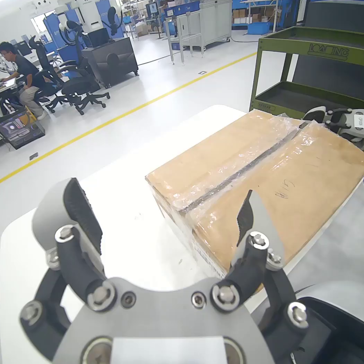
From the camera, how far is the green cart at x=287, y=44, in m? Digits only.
0.766
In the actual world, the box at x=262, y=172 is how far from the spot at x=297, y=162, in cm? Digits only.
5.8
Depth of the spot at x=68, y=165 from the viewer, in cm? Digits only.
166.5
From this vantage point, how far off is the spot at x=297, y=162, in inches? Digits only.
10.5
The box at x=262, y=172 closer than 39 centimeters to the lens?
Yep
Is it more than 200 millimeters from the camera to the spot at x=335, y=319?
Yep
